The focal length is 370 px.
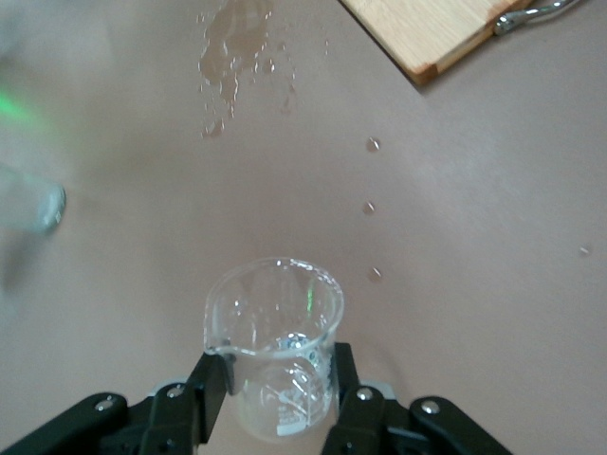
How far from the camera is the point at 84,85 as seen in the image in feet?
1.779

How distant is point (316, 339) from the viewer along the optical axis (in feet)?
0.555

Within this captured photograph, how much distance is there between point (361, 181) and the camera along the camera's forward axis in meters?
0.283

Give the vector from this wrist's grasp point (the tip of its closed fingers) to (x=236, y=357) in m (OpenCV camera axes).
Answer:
(-0.018, -0.006, -0.010)

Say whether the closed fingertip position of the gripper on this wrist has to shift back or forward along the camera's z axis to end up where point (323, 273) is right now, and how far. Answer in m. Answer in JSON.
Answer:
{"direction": "forward", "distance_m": 0.064}

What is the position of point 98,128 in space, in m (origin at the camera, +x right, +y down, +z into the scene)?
(-0.282, -0.136, 0.494)

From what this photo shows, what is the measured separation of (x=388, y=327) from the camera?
0.805 feet

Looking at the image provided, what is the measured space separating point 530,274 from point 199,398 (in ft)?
0.637

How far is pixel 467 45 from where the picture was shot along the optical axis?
10.21 inches

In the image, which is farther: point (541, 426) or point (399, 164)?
point (399, 164)

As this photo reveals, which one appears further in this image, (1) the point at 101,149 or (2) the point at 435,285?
(1) the point at 101,149

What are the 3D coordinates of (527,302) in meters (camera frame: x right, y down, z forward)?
(0.129, 0.043, 0.211)

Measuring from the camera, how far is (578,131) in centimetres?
22.2

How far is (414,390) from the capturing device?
228 millimetres

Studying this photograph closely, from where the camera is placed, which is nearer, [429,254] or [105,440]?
[105,440]

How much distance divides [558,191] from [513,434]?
0.464ft

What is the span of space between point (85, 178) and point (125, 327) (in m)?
0.224

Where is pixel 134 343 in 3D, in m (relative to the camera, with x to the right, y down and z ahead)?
(-0.167, 0.112, 0.355)

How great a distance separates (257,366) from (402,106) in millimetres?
220

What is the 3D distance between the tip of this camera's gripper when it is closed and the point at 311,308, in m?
0.041

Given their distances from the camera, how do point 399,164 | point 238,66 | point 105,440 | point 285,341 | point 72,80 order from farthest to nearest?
point 72,80 → point 238,66 → point 399,164 → point 285,341 → point 105,440

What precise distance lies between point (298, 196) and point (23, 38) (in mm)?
764

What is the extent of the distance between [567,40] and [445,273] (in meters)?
0.173

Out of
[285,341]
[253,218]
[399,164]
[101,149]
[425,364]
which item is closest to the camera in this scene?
[285,341]

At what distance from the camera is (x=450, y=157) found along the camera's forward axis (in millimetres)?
255

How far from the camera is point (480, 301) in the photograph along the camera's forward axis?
22.3 cm

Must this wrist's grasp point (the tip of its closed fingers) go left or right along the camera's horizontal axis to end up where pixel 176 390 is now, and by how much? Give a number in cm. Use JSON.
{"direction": "left", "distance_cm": 3.0}
